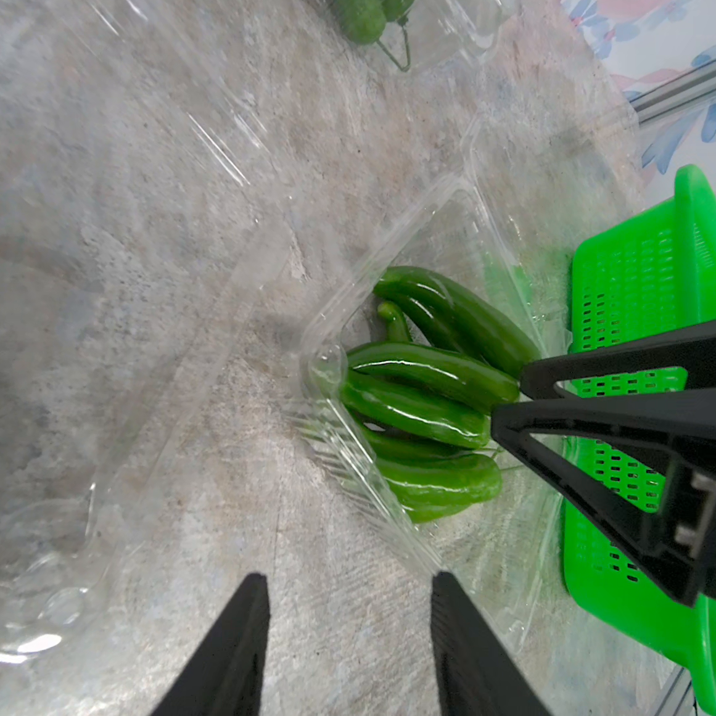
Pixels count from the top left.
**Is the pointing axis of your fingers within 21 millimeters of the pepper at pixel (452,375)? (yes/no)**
no

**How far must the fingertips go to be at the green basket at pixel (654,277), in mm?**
Distance is 334 millimeters.

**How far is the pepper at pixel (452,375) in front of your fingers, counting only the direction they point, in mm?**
100 millimeters in the pointing direction.

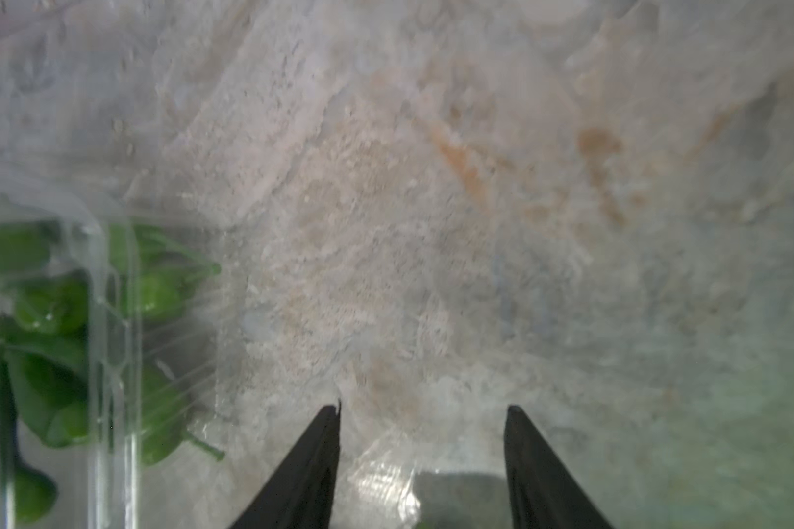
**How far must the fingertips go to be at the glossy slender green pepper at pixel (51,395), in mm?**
Distance is 149 millimeters.

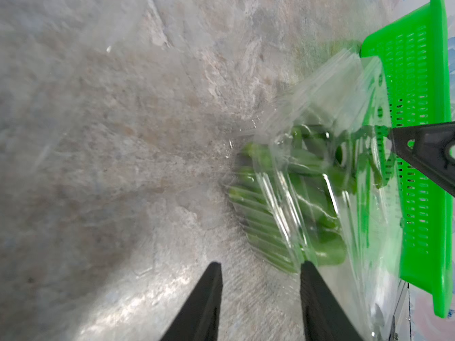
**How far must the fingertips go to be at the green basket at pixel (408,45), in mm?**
Distance is 299 millimeters.

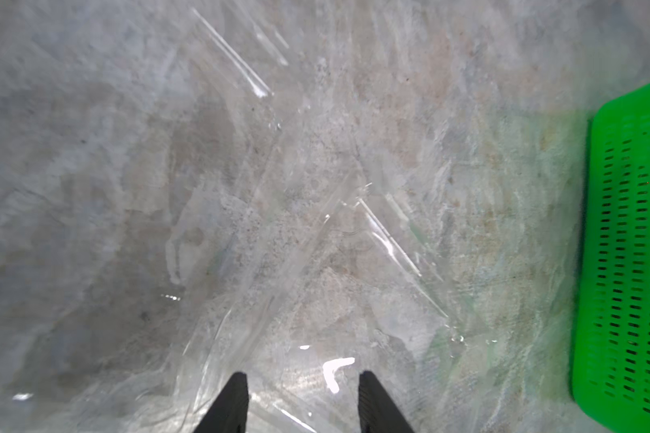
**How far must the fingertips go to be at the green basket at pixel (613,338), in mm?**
Distance is 322 millimeters.

